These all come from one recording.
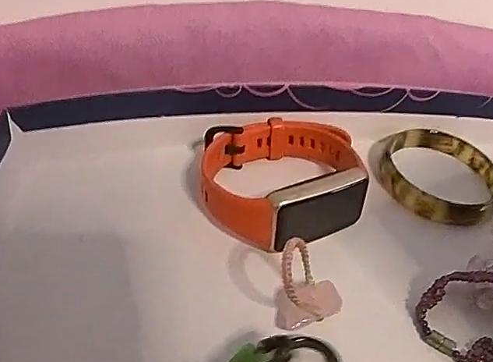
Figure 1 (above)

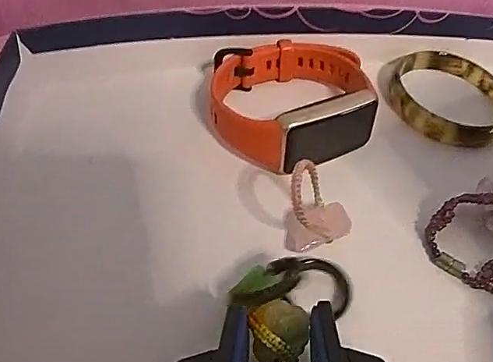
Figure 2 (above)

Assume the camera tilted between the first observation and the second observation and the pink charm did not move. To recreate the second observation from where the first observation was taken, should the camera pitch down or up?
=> down
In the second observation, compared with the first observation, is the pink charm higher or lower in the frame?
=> higher
